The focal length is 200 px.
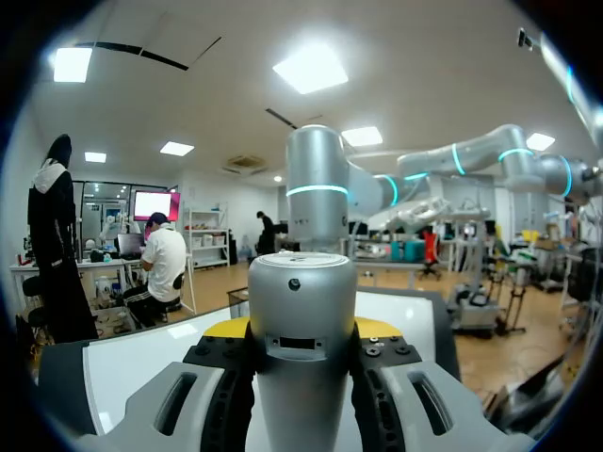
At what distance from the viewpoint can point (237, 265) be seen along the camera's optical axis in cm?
515.4

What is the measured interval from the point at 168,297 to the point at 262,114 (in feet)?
8.344

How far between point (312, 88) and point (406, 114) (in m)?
1.422

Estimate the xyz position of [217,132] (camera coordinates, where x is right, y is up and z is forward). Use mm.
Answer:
(-1481, 1681, 2776)

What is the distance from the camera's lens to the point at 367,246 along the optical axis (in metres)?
1.861

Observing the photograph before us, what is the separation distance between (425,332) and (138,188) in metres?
6.296

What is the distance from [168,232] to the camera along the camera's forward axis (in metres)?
1.410

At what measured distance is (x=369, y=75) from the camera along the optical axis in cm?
157.1

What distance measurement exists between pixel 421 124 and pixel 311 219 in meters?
3.233

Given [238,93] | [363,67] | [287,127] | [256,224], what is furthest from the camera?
[256,224]

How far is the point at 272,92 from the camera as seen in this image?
194.9 centimetres

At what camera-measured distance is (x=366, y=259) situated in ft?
5.632

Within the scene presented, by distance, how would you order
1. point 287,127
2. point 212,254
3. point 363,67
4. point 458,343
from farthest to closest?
point 212,254 → point 287,127 → point 363,67 → point 458,343

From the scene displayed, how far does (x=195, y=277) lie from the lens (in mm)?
3660

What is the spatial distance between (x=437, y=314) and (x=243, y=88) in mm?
2614

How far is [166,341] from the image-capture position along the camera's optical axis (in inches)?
12.84

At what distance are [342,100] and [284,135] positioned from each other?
52.58 inches

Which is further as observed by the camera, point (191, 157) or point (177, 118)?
point (191, 157)

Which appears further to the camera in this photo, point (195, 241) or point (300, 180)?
point (195, 241)

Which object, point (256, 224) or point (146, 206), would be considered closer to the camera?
point (146, 206)

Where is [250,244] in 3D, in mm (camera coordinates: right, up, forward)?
(-1679, -331, 5808)

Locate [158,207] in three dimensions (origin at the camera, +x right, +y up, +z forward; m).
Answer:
(-1.740, 0.304, 1.875)

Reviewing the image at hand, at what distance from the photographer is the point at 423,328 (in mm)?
420
